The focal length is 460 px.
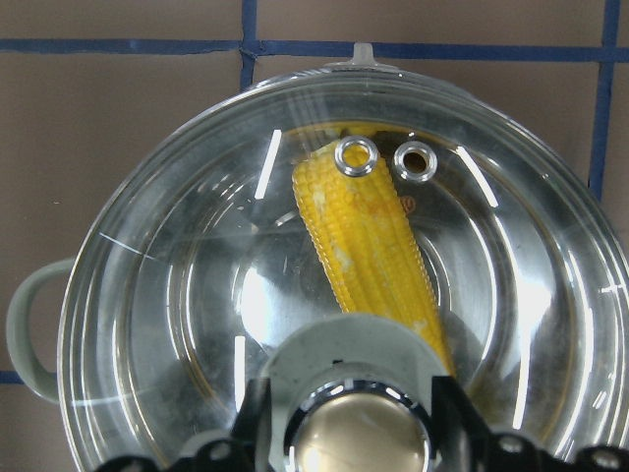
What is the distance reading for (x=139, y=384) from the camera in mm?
216

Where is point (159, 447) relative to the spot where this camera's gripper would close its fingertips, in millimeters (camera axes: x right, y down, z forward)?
(-86, 43, 56)

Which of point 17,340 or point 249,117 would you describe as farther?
point 17,340

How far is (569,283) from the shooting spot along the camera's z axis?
20.1 centimetres

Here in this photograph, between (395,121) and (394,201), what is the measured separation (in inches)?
1.85

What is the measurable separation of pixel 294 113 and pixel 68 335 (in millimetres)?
135

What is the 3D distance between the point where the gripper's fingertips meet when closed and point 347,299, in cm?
7.9

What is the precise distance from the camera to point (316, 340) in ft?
0.503

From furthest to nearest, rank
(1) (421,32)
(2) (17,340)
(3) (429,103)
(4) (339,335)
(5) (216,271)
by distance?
(1) (421,32) > (5) (216,271) > (2) (17,340) > (3) (429,103) > (4) (339,335)

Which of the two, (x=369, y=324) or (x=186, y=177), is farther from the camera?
(x=186, y=177)

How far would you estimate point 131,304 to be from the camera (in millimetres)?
209

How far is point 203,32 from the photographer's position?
30.6cm

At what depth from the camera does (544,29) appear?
0.988ft

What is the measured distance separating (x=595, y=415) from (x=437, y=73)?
0.220 m

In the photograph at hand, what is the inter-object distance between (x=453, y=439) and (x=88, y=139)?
0.978ft

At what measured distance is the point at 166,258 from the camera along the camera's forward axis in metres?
0.223

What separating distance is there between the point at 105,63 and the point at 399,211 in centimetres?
22.7

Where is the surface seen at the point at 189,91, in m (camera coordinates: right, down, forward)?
(-0.087, -0.098, 0.311)

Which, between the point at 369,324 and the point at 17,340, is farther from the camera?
the point at 17,340

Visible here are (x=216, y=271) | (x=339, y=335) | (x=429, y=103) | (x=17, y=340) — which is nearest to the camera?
(x=339, y=335)

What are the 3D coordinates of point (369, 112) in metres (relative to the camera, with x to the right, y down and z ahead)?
(0.022, -0.052, 0.194)

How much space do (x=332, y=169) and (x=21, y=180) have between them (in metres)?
0.238

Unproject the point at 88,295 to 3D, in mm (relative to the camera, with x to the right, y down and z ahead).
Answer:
(-96, 25, 194)

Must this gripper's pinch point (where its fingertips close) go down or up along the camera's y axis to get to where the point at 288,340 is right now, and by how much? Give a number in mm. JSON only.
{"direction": "up", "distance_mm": 22}

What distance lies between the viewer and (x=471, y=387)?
0.271m

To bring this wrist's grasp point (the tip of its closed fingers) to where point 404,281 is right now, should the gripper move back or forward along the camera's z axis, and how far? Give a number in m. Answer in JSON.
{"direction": "forward", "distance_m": 0.068}

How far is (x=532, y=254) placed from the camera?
219 millimetres
